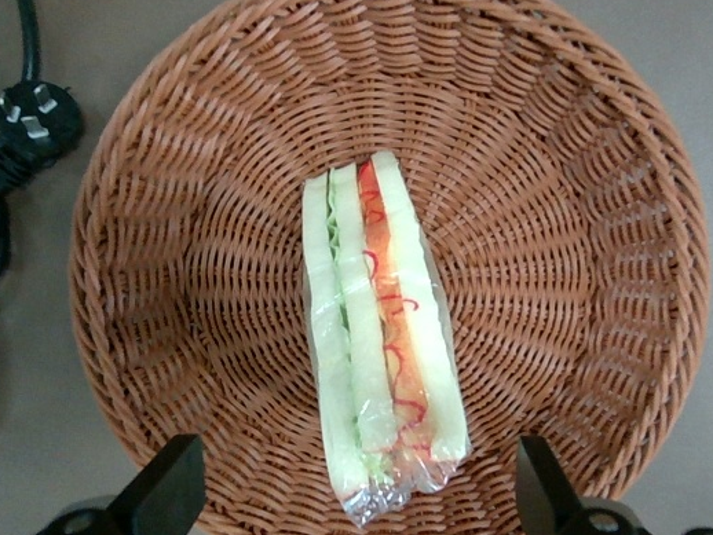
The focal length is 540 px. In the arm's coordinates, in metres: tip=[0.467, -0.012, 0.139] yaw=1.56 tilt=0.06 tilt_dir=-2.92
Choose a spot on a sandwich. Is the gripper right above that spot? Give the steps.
Sandwich: pixel (376, 337)
Going straight down, the gripper lands at: (368, 424)
Error right in the picture: about 0.002 m
Error up in the picture: about 0.025 m
Picture right, in the arm's axes = (cos(yaw), sin(yaw)) = (cos(1.56), sin(1.56)) = (0.011, 1.000)
Picture up, in the arm's axes = (-sin(yaw), cos(yaw)) = (-1.000, 0.011)
Move = error right * picture right + error up * picture up = 0.002 * (0.011, 1.000) + 0.025 * (-1.000, 0.011) = (-0.025, 0.002) m
Target = tip + move = (0.467, -0.012) + (-0.025, 0.002) = (0.442, -0.010) m
Distance to move = sqrt((-0.025)^2 + 0.002^2) = 0.025 m
Lined up (within 0.02 m)? 0.025 >= 0.02, so no
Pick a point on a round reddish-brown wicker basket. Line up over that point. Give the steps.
Round reddish-brown wicker basket: pixel (580, 198)
Going straight down, the gripper lands at: (368, 424)
Error right in the picture: about 0.103 m
Error up in the picture: about 0.078 m
Picture right, in the arm's axes = (cos(yaw), sin(yaw)) = (cos(1.56), sin(1.56)) = (0.011, 1.000)
Picture up, in the arm's axes = (-sin(yaw), cos(yaw)) = (-1.000, 0.011)
Move = error right * picture right + error up * picture up = 0.103 * (0.011, 1.000) + 0.078 * (-1.000, 0.011) = (-0.077, 0.104) m
Target = tip + move = (0.467, -0.012) + (-0.077, 0.104) = (0.390, 0.092) m
Distance to move = sqrt((-0.077)^2 + 0.104^2) = 0.129 m
Already lined up (within 0.02 m)? 0.129 >= 0.02, so no
